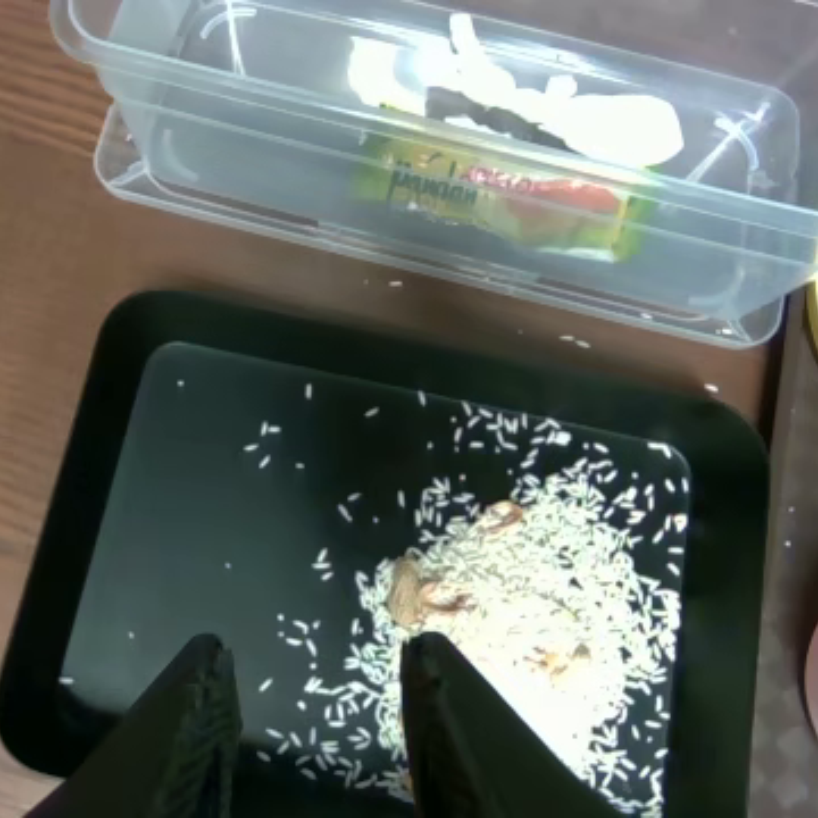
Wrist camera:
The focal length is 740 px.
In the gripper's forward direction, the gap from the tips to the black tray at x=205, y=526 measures 19 cm.
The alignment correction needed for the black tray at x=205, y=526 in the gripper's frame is 4 cm to the left and 11 cm down.
